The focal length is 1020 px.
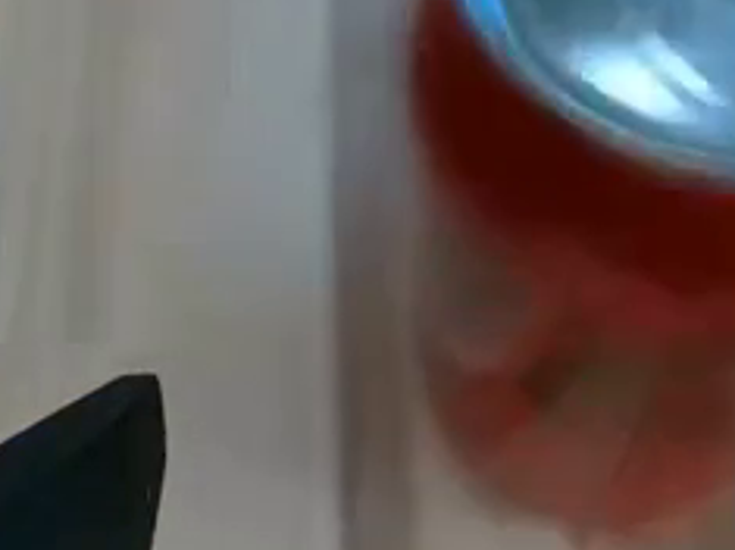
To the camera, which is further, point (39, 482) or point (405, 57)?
point (405, 57)

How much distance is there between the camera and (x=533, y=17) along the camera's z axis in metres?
0.090

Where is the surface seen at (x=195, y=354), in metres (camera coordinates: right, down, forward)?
(-0.035, 0.016, 0.211)

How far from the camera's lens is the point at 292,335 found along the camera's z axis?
0.210 metres

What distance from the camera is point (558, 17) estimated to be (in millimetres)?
90

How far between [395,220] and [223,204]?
0.038 metres

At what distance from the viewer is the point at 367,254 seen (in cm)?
21.6

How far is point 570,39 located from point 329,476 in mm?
127

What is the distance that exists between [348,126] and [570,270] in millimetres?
140

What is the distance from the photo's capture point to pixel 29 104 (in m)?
0.242

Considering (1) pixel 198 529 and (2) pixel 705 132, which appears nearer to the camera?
(2) pixel 705 132

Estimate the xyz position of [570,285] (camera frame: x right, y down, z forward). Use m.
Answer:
(0.020, 0.001, 0.097)

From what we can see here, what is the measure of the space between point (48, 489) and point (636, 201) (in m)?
0.054

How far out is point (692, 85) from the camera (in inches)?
3.40

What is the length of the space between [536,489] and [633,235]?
0.336ft

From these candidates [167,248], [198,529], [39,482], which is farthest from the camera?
[167,248]

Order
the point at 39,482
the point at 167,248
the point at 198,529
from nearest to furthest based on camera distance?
the point at 39,482 < the point at 198,529 < the point at 167,248

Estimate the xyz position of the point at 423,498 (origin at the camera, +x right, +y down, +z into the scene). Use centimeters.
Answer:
(1.1, 4.2, 19.4)

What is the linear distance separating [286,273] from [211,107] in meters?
0.047

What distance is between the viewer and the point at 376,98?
23.2cm

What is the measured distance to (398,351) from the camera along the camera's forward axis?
0.677 ft

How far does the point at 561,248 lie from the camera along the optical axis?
9.4 cm
